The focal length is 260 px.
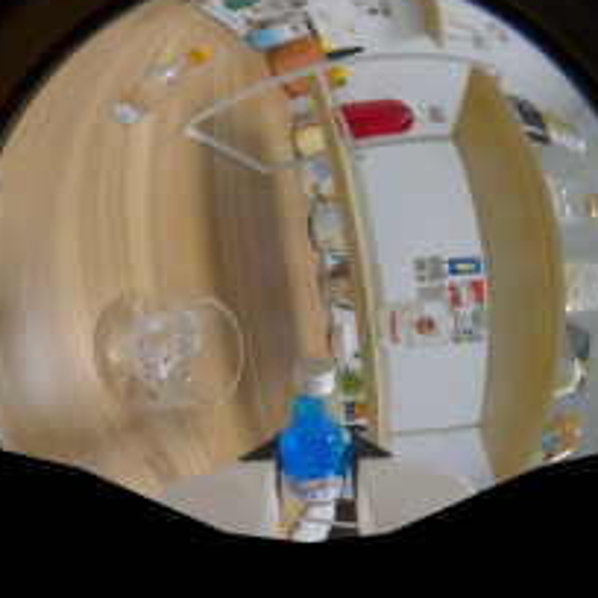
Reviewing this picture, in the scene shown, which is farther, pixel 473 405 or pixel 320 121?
pixel 473 405

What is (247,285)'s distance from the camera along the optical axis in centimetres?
32.6

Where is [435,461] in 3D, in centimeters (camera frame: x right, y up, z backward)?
(135.8, -161.8, -190.3)

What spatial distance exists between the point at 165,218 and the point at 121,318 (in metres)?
0.112

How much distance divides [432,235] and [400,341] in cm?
188.5

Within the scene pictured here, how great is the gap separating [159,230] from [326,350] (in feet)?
1.626

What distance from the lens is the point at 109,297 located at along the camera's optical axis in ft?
0.481

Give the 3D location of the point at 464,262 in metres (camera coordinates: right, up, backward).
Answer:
(1.270, 0.301, -1.666)

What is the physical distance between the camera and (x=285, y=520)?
305 mm

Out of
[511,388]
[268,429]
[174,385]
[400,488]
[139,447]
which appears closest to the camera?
[400,488]

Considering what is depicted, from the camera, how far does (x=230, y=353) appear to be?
0.168 m

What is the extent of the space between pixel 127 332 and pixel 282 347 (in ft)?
0.948

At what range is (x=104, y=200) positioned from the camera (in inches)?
5.48

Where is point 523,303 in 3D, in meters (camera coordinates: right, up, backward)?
(0.227, 0.000, -0.184)

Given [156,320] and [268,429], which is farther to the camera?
[268,429]

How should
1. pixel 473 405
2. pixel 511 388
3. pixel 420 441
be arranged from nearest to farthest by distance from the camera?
pixel 511 388
pixel 473 405
pixel 420 441

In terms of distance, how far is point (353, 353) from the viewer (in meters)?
0.670

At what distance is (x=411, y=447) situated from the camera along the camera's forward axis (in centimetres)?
197.5

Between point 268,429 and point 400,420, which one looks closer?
point 268,429

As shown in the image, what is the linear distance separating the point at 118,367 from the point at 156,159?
18.9 cm

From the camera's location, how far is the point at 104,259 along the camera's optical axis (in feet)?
0.469

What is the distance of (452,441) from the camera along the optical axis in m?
1.826

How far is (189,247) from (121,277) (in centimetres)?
8.5
